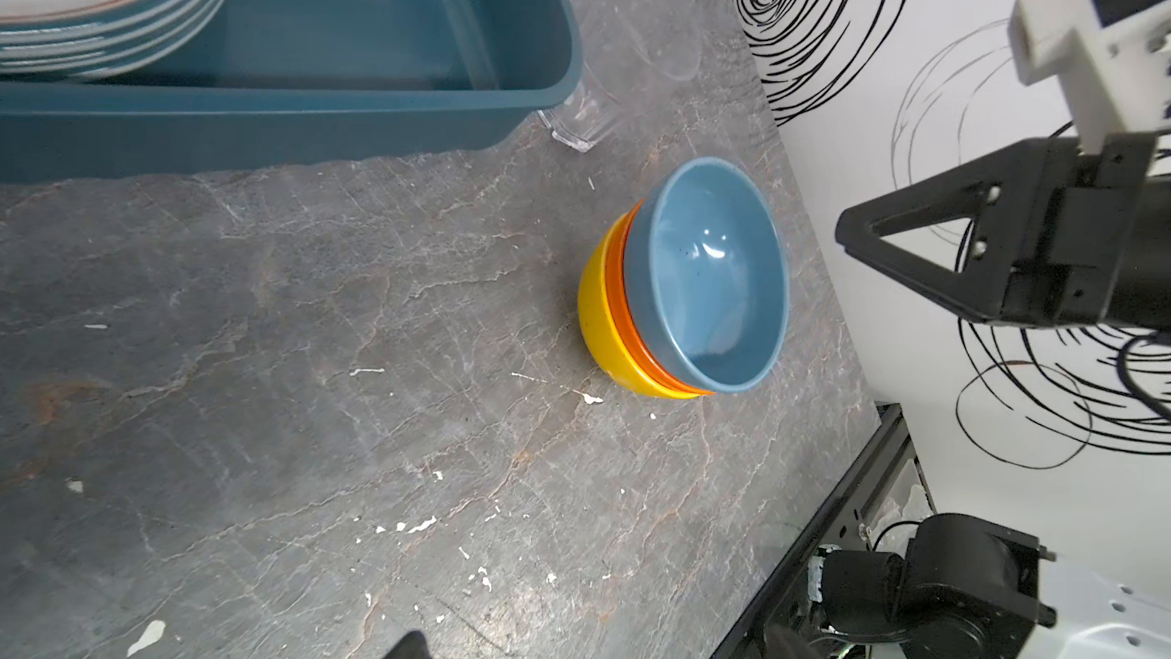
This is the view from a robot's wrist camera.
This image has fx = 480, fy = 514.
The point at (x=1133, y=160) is 25 cm above the work surface.
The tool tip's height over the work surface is 16 cm.
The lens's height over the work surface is 24 cm.
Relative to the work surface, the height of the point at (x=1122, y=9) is 26 cm.
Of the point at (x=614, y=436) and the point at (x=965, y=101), the point at (x=965, y=101) is higher.
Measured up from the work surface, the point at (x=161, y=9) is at 5 cm.
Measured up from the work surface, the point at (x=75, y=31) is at 5 cm.
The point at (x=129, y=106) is 7 cm above the work surface.
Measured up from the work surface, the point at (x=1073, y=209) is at 23 cm.
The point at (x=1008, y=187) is 21 cm above the work surface.
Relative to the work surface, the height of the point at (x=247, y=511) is 0 cm.
